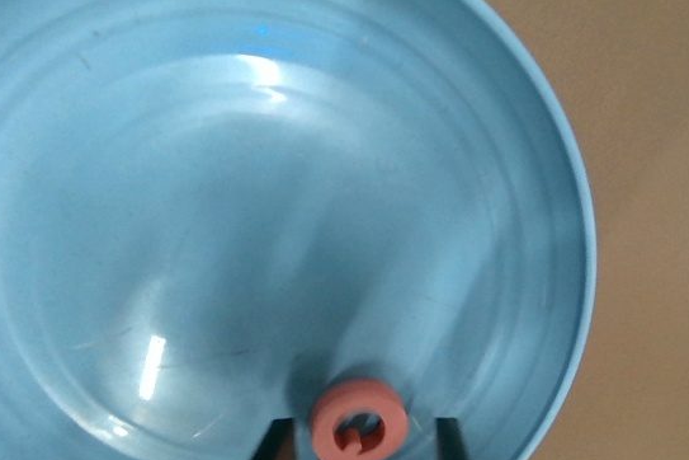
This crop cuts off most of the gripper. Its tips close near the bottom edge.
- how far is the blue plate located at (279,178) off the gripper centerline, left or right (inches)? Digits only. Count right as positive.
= -0.9
